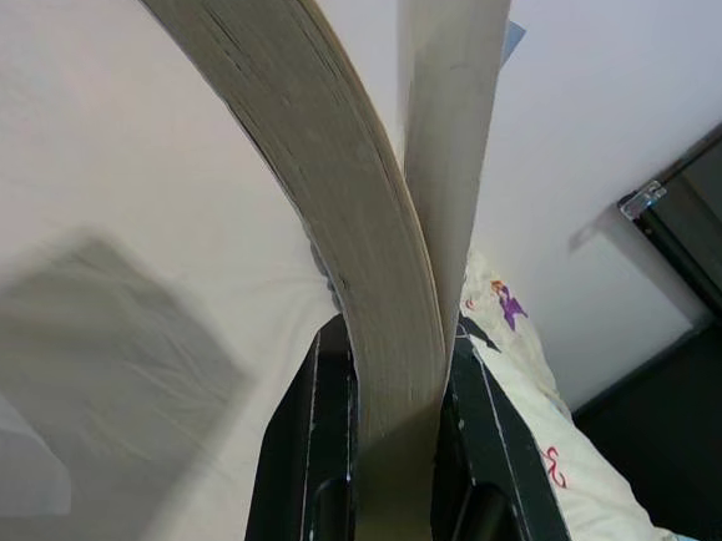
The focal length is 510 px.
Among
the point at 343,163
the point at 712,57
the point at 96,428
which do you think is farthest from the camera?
the point at 712,57

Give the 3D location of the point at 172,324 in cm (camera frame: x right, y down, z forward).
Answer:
(-13.4, 3.9, 36.0)

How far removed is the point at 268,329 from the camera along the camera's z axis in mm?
449

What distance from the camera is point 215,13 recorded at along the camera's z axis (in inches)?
2.22

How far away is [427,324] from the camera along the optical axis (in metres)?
0.068

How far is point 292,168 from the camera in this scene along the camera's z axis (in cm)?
6.1

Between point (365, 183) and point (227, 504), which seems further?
point (227, 504)

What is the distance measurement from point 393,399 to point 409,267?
20mm

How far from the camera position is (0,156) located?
0.358 metres

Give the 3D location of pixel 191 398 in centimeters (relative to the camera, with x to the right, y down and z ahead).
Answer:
(-10.7, 8.0, 31.9)

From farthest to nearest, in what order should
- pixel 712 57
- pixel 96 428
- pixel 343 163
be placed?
pixel 712 57 > pixel 96 428 > pixel 343 163

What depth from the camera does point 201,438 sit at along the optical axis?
30.0 centimetres

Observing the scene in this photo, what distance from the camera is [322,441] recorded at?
0.210 feet

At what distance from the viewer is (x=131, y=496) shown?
0.794 feet

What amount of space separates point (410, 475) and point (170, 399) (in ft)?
0.866

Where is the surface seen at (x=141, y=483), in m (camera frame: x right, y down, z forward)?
(-0.109, 0.105, 0.251)

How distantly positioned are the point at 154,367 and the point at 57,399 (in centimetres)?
7.0

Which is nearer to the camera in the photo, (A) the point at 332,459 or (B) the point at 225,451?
(A) the point at 332,459

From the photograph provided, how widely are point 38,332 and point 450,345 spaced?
0.277m

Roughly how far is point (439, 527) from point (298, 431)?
0.026m

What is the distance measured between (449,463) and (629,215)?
107.0 centimetres

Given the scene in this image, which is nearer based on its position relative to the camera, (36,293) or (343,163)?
(343,163)

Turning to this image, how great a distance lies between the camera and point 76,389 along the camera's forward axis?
26.3 cm
